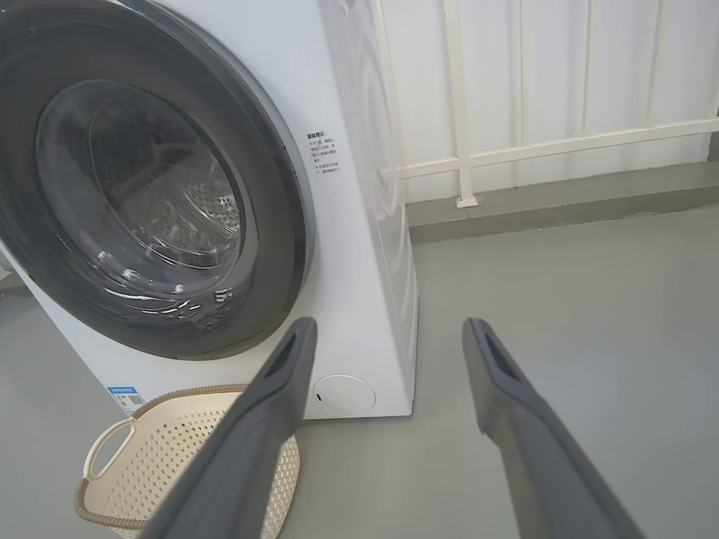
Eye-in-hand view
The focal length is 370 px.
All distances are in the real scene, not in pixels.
* **d(point [646, 60], point [363, 361]):** 123.0 cm
* **d(point [16, 439], point [533, 115]):** 161.0 cm
* **d(point [529, 208], point [413, 168]):** 40.0 cm
* **point [529, 208] range from camera:** 118.1 cm
* **point [16, 439] z distance from camera:** 81.8 cm
* **measured depth of point [259, 143]:** 38.3 cm
* **foreground pick, point [413, 168] vs point [363, 361]:** Point [363, 361]
